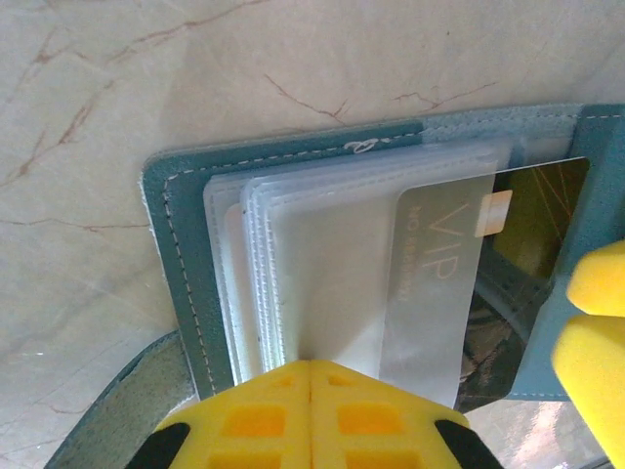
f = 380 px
**Question:** Tell me how far into the scene the surface at (585,128) sits, measured from the camera. Reply in plain English.
**Answer:** In camera coordinates, the surface at (585,128) has a depth of 9.3cm.

**Question:** The surface at (247,110) closer than 4cm to the lens? Reply YES or NO.
**Answer:** NO

**Question:** Roughly how far is the surface at (369,172) from the surface at (211,139) in the actual scene? Reply in plain English.
**Answer:** The direct distance between the surface at (369,172) and the surface at (211,139) works out to 3.0cm.

**Question:** For the surface at (370,371) and the surface at (369,172), which is farther from the camera? Reply in plain English.
**Answer:** Given the surface at (370,371) and the surface at (369,172), the farther one from the lens is the surface at (370,371).

**Question:** Please tell me the depth of the surface at (211,139) as seen from the camera. Reply in plain English.
**Answer:** The depth of the surface at (211,139) is 7.1cm.

**Question:** From the surface at (436,107), how far is the surface at (585,128)? Reply in plain English.
**Answer:** Going straight from the surface at (436,107) to the surface at (585,128) covers 4.1cm.

**Question:** How far does the surface at (315,379) sit from the surface at (247,110)? Reply in plain English.
**Answer:** As the crow flies, the surface at (247,110) to the surface at (315,379) is 5.5cm.

**Question:** What's the depth to the surface at (436,107)? Reply in plain English.
**Answer:** In this image, the depth of the surface at (436,107) is roughly 8.5cm.

